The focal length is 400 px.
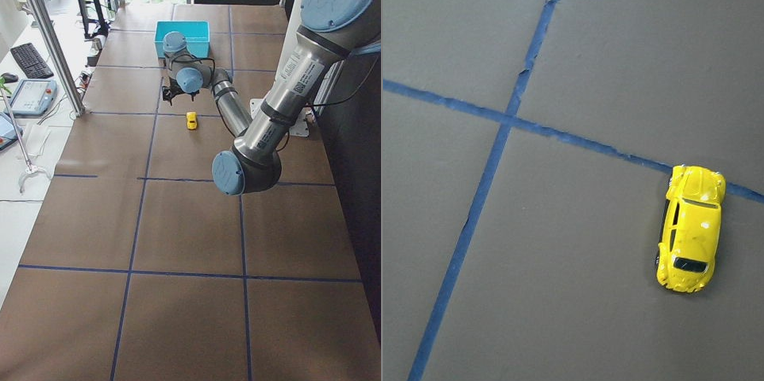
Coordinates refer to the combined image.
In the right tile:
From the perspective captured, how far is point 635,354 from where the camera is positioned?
0.321 metres

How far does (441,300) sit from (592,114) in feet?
0.676

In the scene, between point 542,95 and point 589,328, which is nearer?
point 589,328

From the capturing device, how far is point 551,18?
1.268 ft

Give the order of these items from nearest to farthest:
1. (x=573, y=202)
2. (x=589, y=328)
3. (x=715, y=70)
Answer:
(x=589, y=328), (x=573, y=202), (x=715, y=70)

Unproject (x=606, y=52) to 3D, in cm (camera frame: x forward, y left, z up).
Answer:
(38.0, -3.2, 13.2)

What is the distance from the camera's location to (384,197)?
348 millimetres

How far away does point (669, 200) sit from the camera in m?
0.339

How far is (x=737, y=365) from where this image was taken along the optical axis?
319 mm

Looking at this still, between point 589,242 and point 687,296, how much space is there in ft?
0.314

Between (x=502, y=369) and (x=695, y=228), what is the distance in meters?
0.189

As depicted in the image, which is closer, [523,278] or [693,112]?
[523,278]

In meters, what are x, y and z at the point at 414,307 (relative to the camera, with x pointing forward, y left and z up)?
(0.328, 0.128, -0.094)

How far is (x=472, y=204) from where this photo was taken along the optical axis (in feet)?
1.137

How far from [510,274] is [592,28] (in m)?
0.242

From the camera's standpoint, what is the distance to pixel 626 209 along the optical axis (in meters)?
0.347

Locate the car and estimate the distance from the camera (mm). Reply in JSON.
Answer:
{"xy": [691, 229], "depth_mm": 304}

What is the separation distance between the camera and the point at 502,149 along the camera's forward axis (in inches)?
14.08
